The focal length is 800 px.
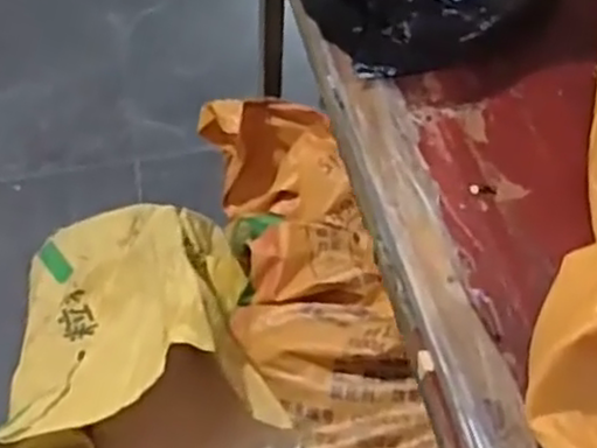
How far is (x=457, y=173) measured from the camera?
61.2 cm

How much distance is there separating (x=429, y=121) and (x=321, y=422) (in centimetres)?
46.0

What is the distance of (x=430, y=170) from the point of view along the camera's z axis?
24.04 inches

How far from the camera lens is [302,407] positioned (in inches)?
38.87

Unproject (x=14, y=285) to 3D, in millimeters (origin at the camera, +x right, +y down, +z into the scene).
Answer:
(-464, 96, 1368)

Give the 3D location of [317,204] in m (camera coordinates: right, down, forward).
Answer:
(0.026, -0.028, 1.100)

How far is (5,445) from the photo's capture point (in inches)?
31.61

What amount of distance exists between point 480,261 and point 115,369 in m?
0.494

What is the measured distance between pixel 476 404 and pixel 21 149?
1.275m

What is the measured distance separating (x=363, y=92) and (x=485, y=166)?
11.4 centimetres

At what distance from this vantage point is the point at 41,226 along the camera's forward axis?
141.7 cm

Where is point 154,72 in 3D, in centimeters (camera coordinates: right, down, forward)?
(-30.3, -32.2, 169.3)

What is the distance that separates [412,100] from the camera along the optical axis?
0.666m

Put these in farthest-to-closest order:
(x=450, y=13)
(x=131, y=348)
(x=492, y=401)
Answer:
1. (x=131, y=348)
2. (x=450, y=13)
3. (x=492, y=401)

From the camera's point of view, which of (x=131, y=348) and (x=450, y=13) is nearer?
(x=450, y=13)

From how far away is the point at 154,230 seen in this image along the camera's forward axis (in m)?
1.161

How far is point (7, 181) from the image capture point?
4.728 feet

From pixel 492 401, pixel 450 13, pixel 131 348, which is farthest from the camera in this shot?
pixel 131 348

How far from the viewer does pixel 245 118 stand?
114.6 centimetres

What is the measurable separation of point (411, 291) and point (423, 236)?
0.146 feet

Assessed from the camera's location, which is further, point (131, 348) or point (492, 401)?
point (131, 348)
